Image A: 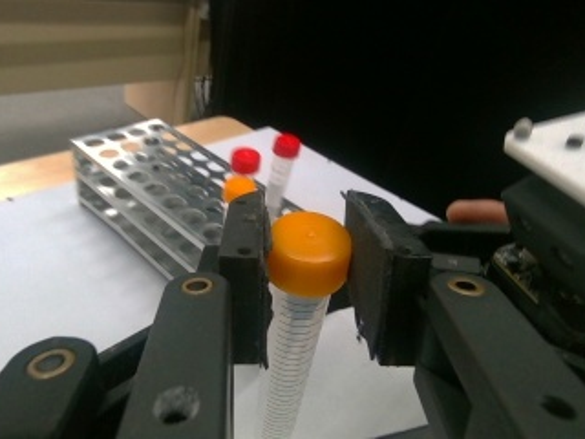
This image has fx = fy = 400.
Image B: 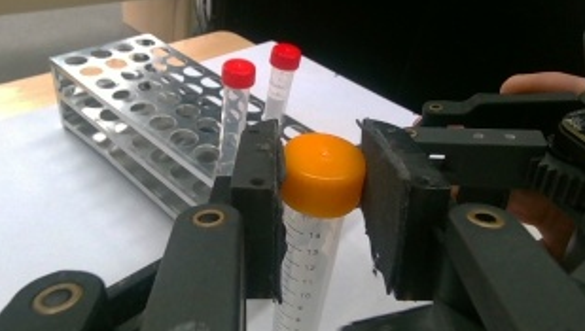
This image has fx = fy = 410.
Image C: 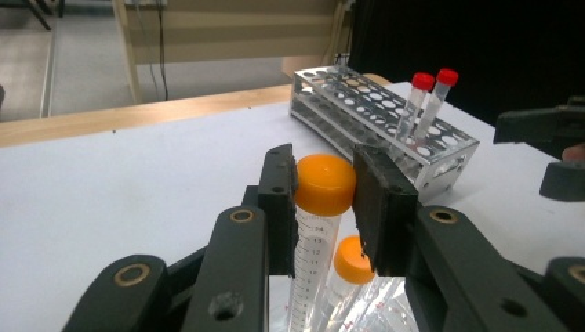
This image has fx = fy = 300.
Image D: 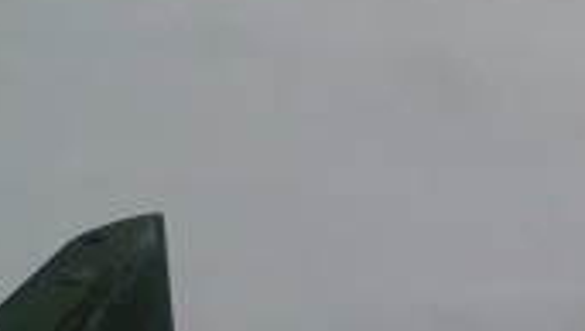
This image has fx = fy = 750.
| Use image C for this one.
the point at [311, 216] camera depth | 10 centimeters |
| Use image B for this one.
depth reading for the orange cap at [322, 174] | 9 centimeters |
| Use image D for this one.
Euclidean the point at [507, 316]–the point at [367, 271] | 5 centimeters |
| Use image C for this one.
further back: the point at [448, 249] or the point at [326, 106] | The point at [326, 106] |
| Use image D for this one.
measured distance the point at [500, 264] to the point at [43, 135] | 16 centimeters |
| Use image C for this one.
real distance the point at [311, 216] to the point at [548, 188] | 15 centimeters |
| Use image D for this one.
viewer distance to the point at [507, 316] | 22 centimeters |
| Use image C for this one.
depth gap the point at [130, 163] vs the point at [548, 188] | 19 centimeters |
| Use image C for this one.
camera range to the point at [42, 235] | 26 centimeters |
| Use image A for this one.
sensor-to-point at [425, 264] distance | 8 centimeters |
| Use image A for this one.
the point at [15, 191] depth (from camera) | 42 centimeters |
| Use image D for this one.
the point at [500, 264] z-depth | 24 centimeters |
